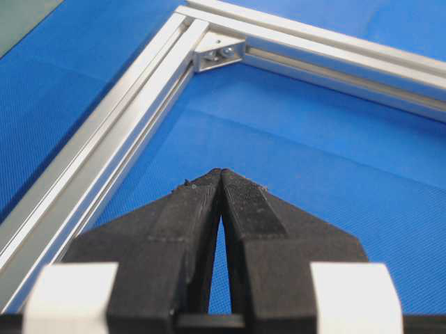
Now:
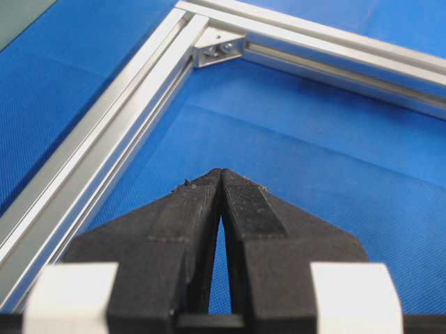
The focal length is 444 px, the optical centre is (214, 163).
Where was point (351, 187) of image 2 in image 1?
[351, 191]
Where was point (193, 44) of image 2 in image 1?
[193, 49]
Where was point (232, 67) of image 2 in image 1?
[232, 71]
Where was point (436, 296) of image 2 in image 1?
[436, 299]
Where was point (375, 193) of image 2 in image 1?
[376, 196]
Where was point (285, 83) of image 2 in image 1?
[285, 86]
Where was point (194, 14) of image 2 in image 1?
[194, 19]
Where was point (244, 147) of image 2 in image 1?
[244, 151]
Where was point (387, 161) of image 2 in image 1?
[387, 164]
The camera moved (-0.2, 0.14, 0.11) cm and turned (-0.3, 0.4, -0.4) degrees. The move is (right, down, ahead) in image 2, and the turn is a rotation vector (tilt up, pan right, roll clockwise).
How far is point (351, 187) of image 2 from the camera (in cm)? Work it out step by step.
Same point in image 1: (351, 191)
Lens distortion: small
Without the rotation = (351, 191) rotated by (0.3, -0.4, 0.4) degrees = (347, 190)
Disparity in x = 347 - 351 = -4 px, too small to triangulate
Depth by eye: about 26.4 cm
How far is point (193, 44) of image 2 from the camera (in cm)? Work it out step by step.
Same point in image 1: (193, 49)
Lens distortion: small
Without the rotation = (193, 49) rotated by (0.3, -0.4, 0.4) degrees = (191, 46)
Disparity in x = 191 - 193 = -2 px, too small to triangulate
Depth by eye: about 30.9 cm
